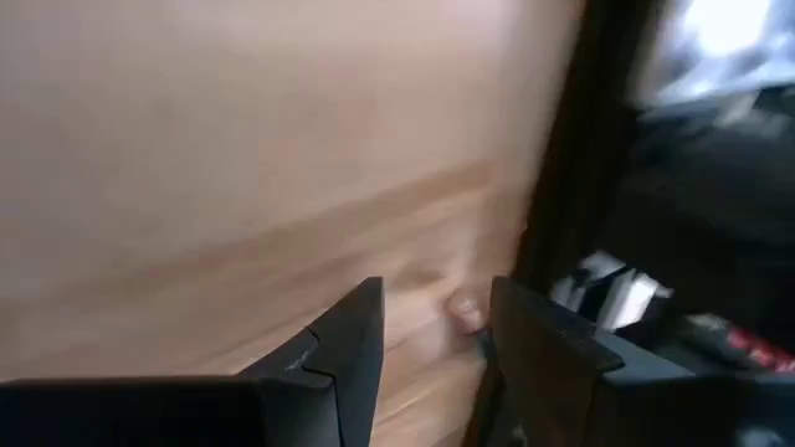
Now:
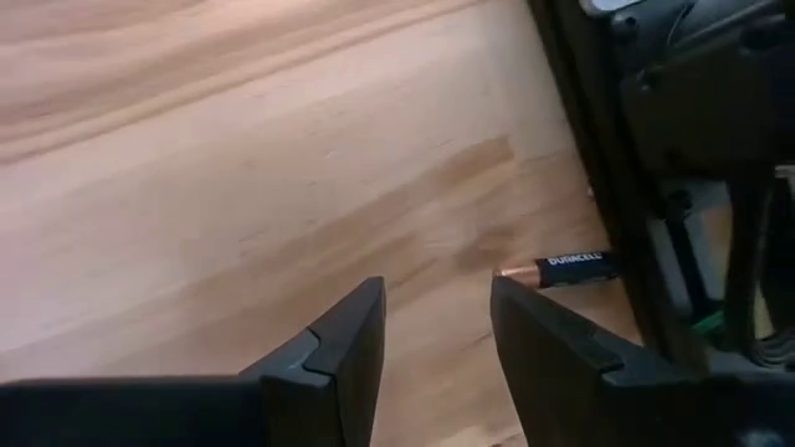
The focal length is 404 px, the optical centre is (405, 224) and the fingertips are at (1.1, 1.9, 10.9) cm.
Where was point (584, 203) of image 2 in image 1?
[513, 237]
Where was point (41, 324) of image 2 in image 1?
out of view
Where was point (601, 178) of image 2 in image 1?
[543, 223]
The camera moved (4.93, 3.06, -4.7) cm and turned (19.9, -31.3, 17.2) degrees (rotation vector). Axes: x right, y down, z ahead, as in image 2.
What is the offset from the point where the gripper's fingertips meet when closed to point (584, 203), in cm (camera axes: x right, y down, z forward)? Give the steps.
Match in image 1: (513, 237)
Lens distortion: small
Corrected for the turn = (513, 237) rotated by (-19.9, 31.3, -17.2) degrees = (875, 328)
Parallax in x = 875 - 584 = 291 px
Pixels from centre = 875 - 405 = 470 px
Depth = (focal length · move right - pixels from centre · move ahead) / parallax = (404 · 4.93 - 470 · (-4.7)) / 291 = (1991.72 - (-2209)) / 291 = 4200.72 / 291 = 14.4 cm
Right of the camera = (x - centre x) · depth / focal length = (584 - 405) · 14.4 / 404 = 6.4 cm
Down from the camera = (y - centre y) · depth / focal length = (203 - 224) · 14.4 / 404 = -0.7 cm
Offset = (right, down, depth) - fingertips = (6.4, -0.7, 14.4) - (1.1, 1.9, 10.9) = (5.3, -2.6, 3.5) cm
Between the fingers? no
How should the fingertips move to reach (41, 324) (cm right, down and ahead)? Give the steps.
Match in image 1: out of view, so can't triangulate
Estimated depth ≈ 12.0 cm
Right of the camera ≈ -11.0 cm
Down from the camera ≈ 3.0 cm
Offset = (right, down, depth) - fingertips = (-11.0, 3.0, 12.0) - (1.1, 1.9, 10.9) = (-12.1, 1.1, 1.1) cm
Between the fingers? no
